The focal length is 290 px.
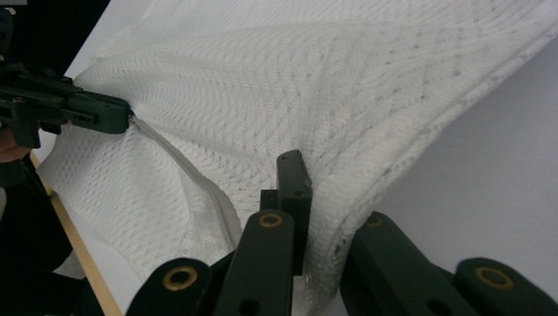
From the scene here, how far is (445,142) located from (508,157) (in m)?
0.02

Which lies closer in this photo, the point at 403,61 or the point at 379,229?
the point at 379,229

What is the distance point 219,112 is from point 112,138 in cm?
11.8

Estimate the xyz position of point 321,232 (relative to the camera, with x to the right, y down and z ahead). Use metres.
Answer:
(0.012, 0.020, 0.077)

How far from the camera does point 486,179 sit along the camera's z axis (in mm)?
112

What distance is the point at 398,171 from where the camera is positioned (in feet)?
0.28

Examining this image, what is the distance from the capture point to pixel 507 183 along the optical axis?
0.11m

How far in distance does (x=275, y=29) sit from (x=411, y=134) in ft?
0.46

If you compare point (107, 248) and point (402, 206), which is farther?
point (107, 248)

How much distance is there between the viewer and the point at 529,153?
107mm

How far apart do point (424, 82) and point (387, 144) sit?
38mm

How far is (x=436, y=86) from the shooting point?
103 millimetres

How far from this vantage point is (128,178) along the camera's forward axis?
230mm

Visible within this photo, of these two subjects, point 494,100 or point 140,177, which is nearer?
point 494,100

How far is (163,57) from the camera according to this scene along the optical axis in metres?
0.23

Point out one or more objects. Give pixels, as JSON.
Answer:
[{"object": "mesh", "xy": [336, 217]}]

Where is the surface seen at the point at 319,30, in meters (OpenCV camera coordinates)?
(0.025, -0.080, 0.179)

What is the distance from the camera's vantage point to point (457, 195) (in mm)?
116
